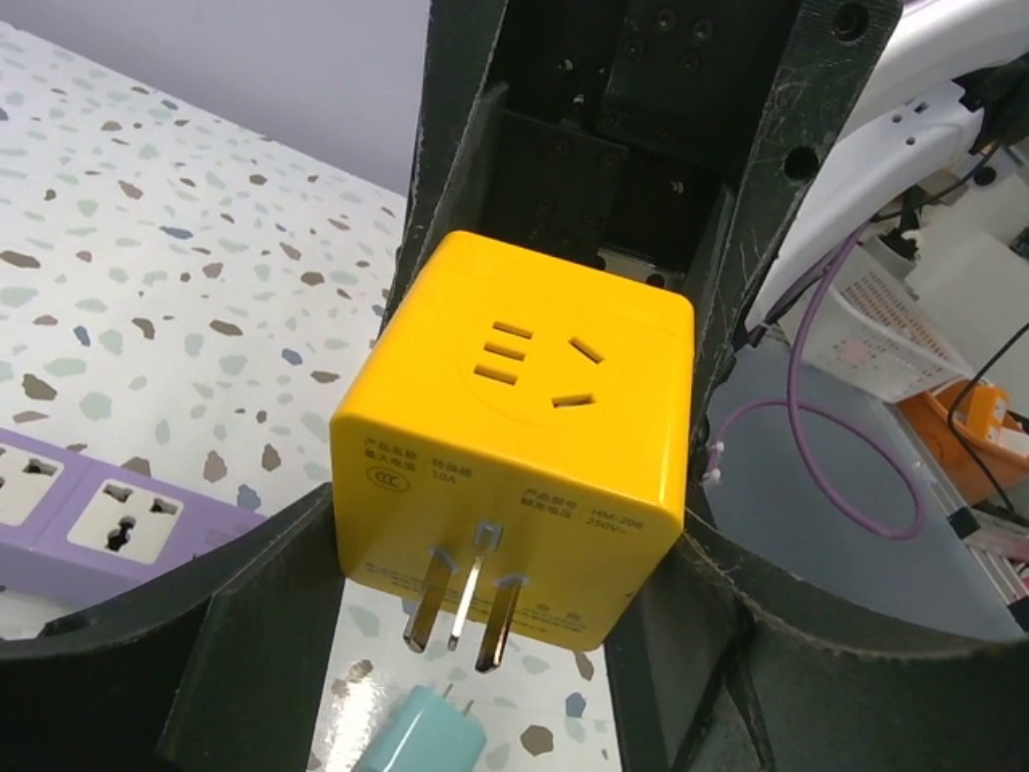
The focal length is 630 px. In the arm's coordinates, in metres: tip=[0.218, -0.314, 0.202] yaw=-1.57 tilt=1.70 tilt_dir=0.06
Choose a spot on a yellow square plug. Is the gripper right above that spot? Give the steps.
Yellow square plug: at (512, 418)
Where the gripper would land: (490, 494)
Offset right in the image ≈ -0.014 m (as if seen from straight overhead; perspective puts the point's pixel right of the landing spot)
Offset up in the image ≈ -0.021 m (as if seen from straight overhead; perspective puts the point's pixel above the landing spot)
Image right, in the arm's axes = (cos(yaw), sin(yaw)) = (cos(-1.57), sin(-1.57)) = (0.001, -1.000)
Image up, in the arm's axes = (-sin(yaw), cos(yaw)) = (1.000, 0.001)
Move = offset right × image right + offset up × image up = -0.014 × (0.001, -1.000) + (-0.021) × (1.000, 0.001) = (-0.021, 0.014) m
Target = tip + move = (0.218, -0.314) + (-0.021, 0.014) = (0.197, -0.300) m
Length of the move = √((-0.021)² + 0.014²) = 0.025 m
Lined up (within 0.02 m)? 0.025 ≥ 0.02, so no
